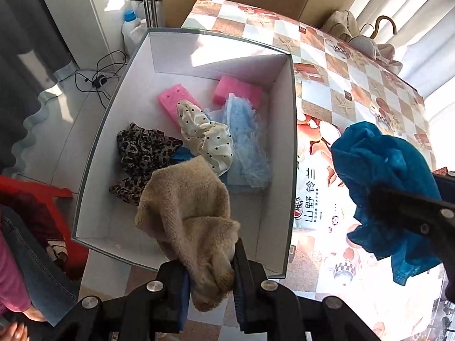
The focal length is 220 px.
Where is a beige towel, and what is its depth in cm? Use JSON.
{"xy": [193, 211], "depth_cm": 10.3}
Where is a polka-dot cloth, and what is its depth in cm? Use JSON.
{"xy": [209, 137], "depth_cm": 22.0}
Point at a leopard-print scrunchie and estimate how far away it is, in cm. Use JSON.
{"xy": [142, 155], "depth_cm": 23.9}
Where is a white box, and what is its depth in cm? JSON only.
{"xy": [289, 147], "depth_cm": 22.0}
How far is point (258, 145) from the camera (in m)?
0.27
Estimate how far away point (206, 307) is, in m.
0.10
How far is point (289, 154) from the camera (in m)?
0.22
